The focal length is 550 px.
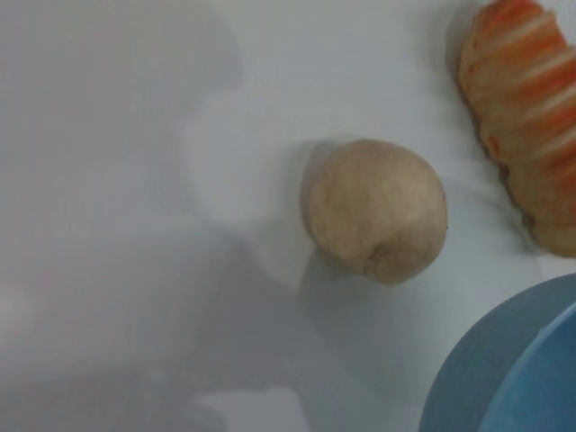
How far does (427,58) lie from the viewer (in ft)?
0.94

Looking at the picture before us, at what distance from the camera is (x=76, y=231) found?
217mm

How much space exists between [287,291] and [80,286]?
87 mm

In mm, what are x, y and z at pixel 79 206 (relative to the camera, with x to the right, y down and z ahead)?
(-80, -5, 219)

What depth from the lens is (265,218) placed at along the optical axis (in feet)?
0.81

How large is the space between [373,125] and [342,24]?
52 mm

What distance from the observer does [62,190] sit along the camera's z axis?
217 mm

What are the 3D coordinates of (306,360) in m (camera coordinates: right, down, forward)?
(0.011, 0.063, 0.245)

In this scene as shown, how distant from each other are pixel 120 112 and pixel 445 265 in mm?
171

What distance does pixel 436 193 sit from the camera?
228 mm

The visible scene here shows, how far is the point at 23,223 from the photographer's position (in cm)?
21.1

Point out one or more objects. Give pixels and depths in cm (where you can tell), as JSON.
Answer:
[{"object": "bowl", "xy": [513, 369]}, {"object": "small round beige ball", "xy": [376, 208], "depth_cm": 22.1}]

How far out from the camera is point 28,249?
210 mm

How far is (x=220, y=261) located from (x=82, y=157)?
7.0cm

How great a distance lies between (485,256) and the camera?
0.938 ft
